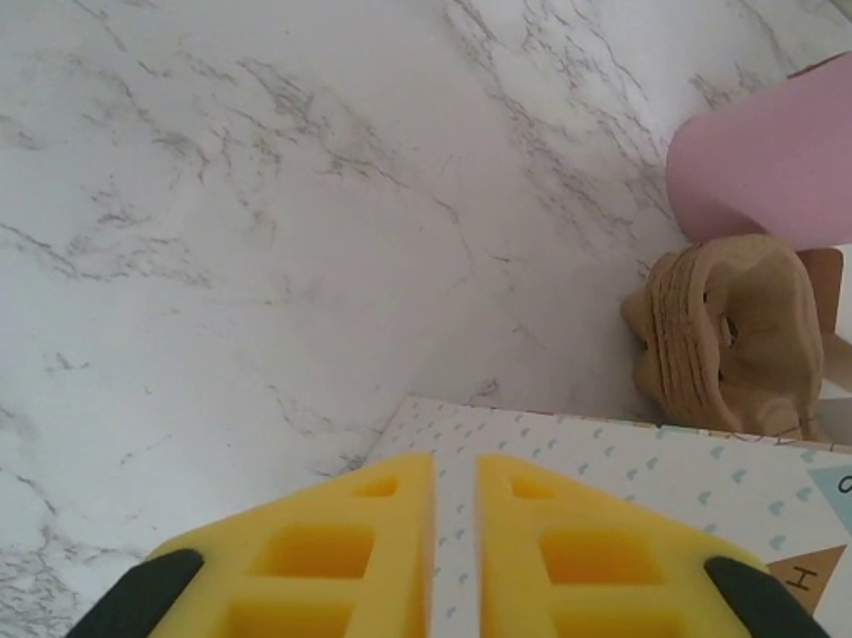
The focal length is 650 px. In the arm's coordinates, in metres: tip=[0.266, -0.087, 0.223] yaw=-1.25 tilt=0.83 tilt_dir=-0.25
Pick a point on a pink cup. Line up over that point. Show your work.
Pink cup: pixel (822, 161)
Spot straight below the gripper: (204, 422)
Error right in the picture ≈ 0.284 m
Error up in the picture ≈ 0.138 m
Picture right, in the arm's axes = (cos(yaw), sin(yaw)) = (cos(-1.25), sin(-1.25)) = (0.315, -0.949)
Picture up, in the arm's axes = (-sin(yaw), cos(yaw)) = (0.949, 0.315)
Move = error right × picture right + error up × picture up = 0.284 × (0.315, -0.949) + 0.138 × (0.949, 0.315) = (0.220, -0.226) m
New position = tip + move = (0.266, -0.087) + (0.220, -0.226) = (0.486, -0.313) m
Distance to move = √(0.220² + (-0.226)²) = 0.315 m
Already lined up (within 0.02 m)? 0.315 ≥ 0.02, so no
